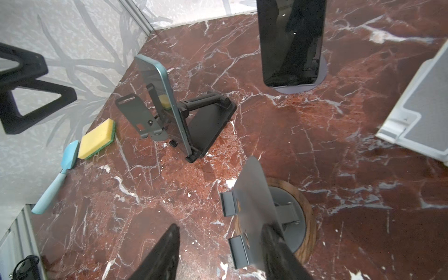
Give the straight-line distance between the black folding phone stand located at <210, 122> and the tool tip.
roughly 0.219 m
